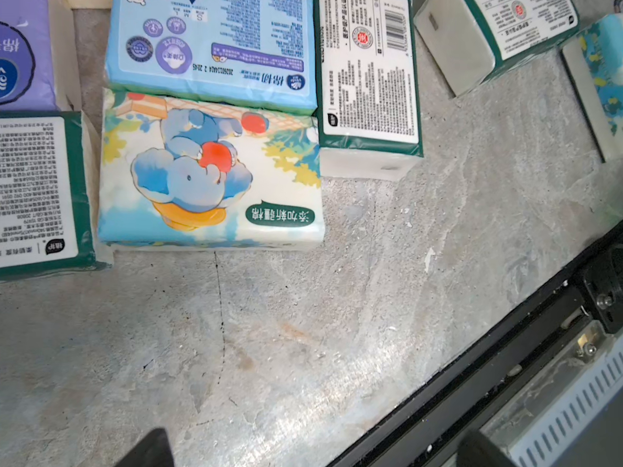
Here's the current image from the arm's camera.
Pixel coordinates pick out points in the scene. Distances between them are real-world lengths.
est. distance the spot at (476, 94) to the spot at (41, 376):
44.4 cm.
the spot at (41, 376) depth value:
23.1 cm.
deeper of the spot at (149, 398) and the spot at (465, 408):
The spot at (465, 408).
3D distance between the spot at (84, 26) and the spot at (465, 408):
43.4 cm.
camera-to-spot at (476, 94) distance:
37.7 cm.
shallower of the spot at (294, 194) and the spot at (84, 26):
The spot at (294, 194).
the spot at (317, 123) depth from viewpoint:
25.5 cm.
